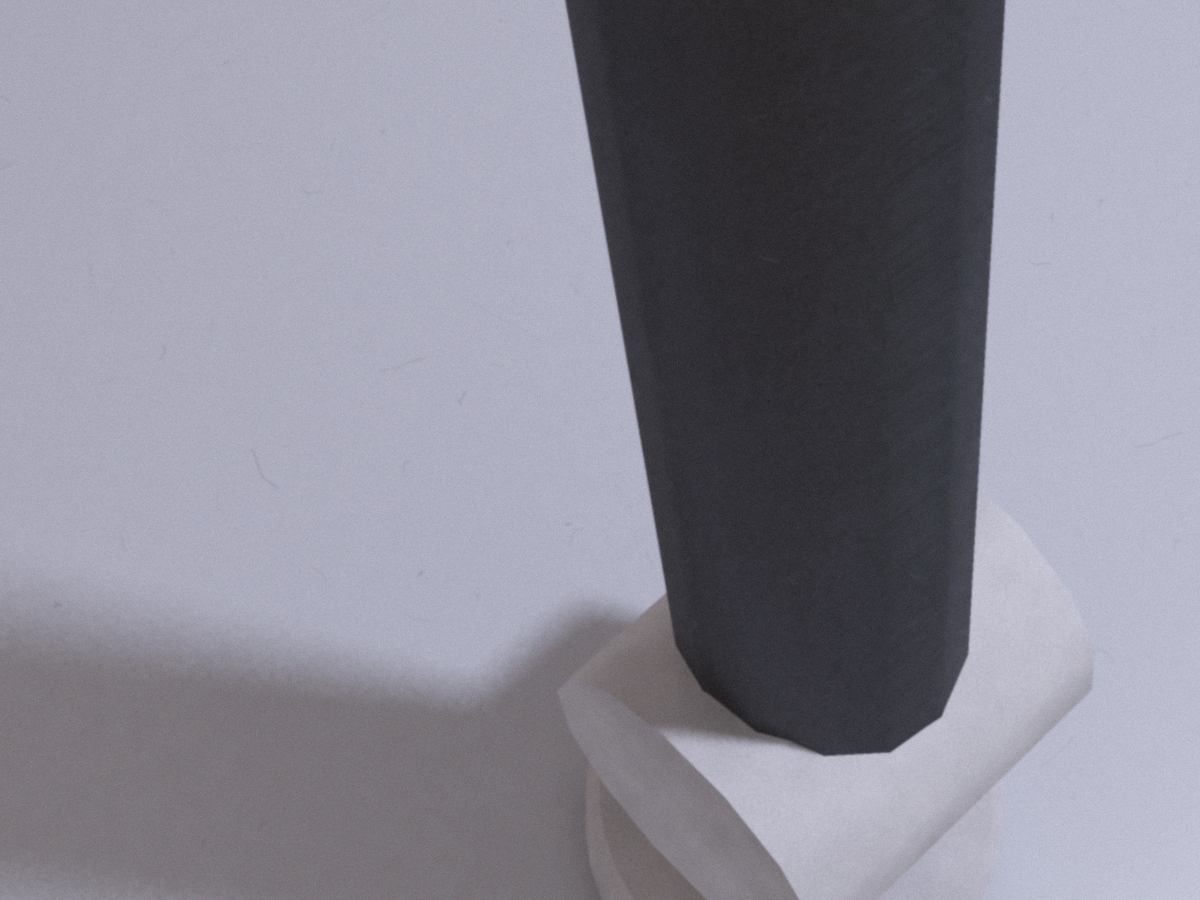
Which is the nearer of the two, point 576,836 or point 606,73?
point 606,73

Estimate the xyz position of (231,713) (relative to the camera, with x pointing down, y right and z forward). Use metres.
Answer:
(0.083, -0.115, 0.729)

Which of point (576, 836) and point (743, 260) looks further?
point (576, 836)

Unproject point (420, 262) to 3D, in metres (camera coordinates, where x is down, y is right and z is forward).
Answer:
(-0.064, -0.062, 0.799)

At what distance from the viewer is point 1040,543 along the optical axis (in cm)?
75.7

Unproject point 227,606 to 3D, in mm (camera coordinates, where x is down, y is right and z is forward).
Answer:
(50, -119, 744)

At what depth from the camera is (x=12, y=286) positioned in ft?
2.604

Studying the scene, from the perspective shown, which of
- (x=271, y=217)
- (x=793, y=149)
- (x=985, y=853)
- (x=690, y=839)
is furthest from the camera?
(x=271, y=217)

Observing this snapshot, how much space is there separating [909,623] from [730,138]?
0.175 m

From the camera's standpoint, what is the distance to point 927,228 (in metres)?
0.395

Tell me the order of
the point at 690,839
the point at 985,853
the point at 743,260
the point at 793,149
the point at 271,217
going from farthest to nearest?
1. the point at 271,217
2. the point at 985,853
3. the point at 690,839
4. the point at 743,260
5. the point at 793,149

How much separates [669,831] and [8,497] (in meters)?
0.273

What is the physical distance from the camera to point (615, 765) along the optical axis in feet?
1.991

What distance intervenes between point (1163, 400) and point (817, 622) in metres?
0.321

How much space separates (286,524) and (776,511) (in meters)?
0.326

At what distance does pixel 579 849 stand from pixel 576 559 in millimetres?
96

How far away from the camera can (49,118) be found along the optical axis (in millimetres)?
823

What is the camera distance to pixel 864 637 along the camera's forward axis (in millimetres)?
506

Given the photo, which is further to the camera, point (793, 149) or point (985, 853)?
point (985, 853)

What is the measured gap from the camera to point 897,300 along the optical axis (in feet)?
1.331

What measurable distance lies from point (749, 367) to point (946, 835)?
0.298m

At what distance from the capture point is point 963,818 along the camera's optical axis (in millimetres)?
681

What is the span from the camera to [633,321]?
0.440m
